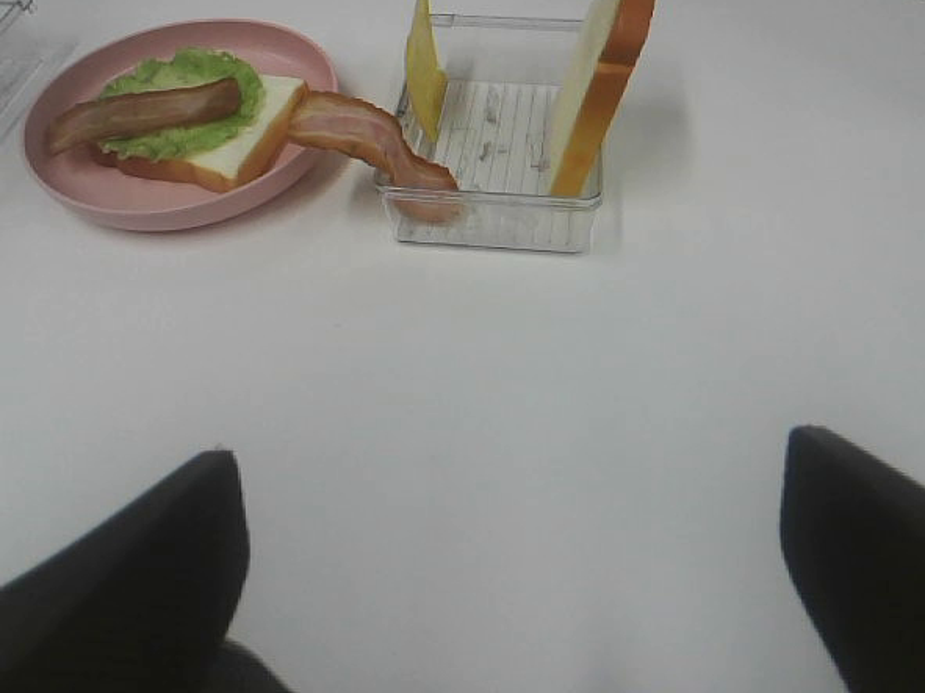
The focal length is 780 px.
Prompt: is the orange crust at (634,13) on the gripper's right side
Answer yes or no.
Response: Yes

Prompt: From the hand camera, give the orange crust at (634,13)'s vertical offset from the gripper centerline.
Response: Up: 6.1 centimetres

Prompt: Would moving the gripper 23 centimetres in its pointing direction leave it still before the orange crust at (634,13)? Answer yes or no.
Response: Yes

